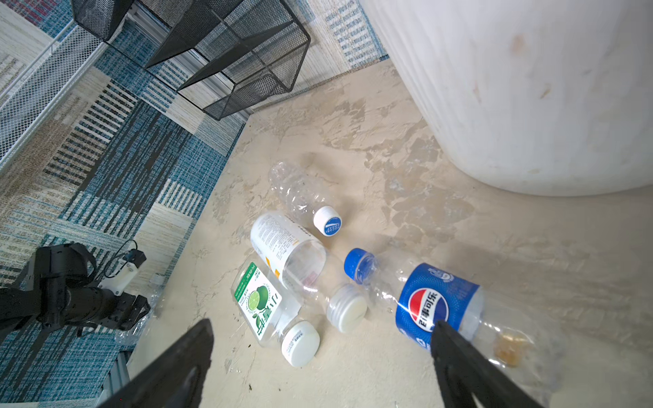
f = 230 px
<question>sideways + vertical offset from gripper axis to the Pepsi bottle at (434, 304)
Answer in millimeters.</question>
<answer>76 millimeters to the right, 42 millimeters down</answer>
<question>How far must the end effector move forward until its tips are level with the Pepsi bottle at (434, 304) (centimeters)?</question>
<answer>5.1 centimeters</answer>
